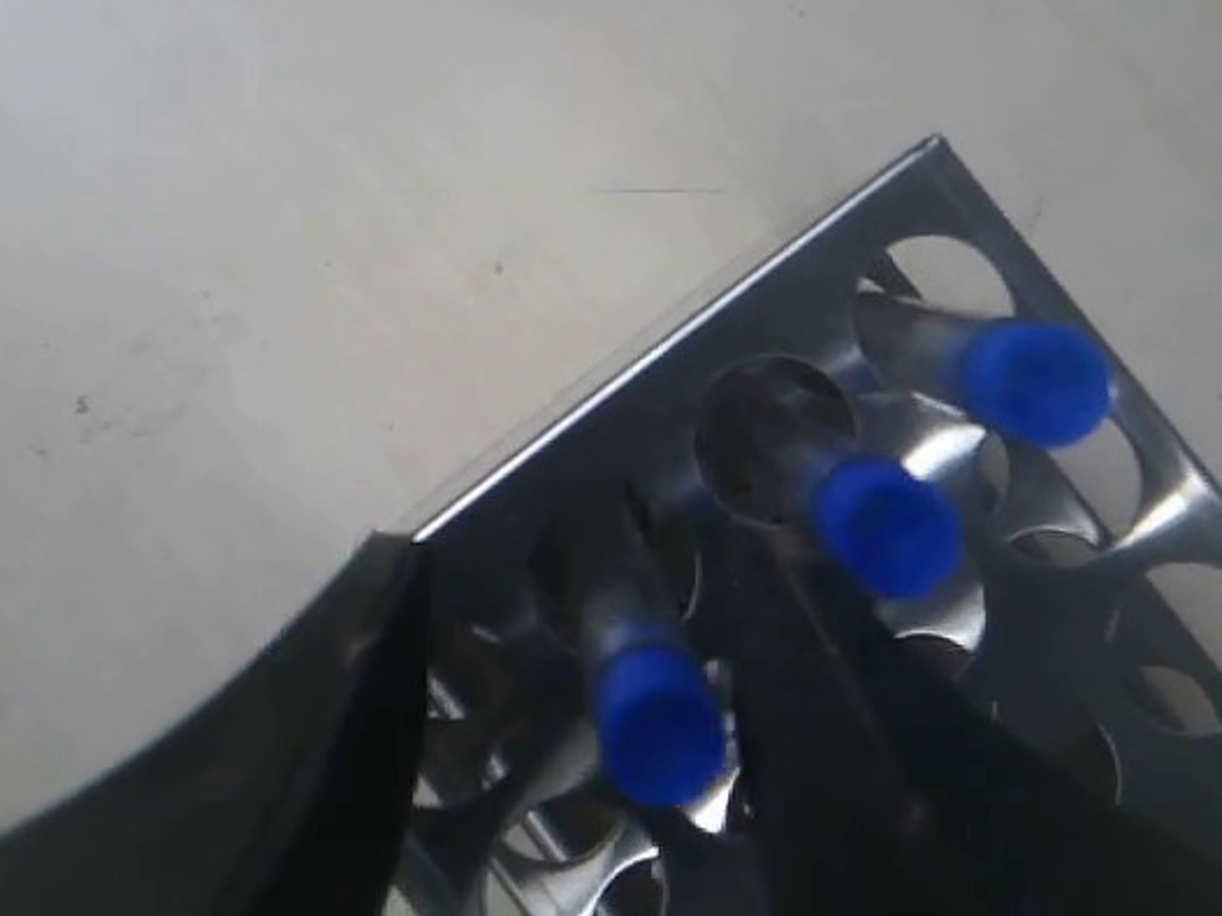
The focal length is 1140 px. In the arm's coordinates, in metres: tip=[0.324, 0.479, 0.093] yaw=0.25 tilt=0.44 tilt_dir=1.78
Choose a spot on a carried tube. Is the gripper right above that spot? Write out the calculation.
Carried tube: pixel (657, 717)
Going straight down, the gripper lands at: (587, 615)
Gap right in the image ~ 0.005 m
Gap up in the image ~ -0.004 m
Image right, in the arm's axes = (cos(yaw), sin(yaw)) = (cos(0.25), sin(0.25)) = (0.969, 0.247)
Image up, in the arm's axes = (-sin(yaw), cos(yaw)) = (-0.247, 0.969)
Move = gap right * image right + gap up * image up = 0.005 * (0.969, 0.247) + (-0.004) * (-0.247, 0.969) = (0.006, -0.003) m
Target = tip + move = (0.324, 0.479) + (0.006, -0.003) = (0.330, 0.476) m
Length of the move = sqrt(0.006**2 + (-0.003)**2) = 0.007 m
Lined up (within 0.02 m)? 0.007 < 0.02, so yes
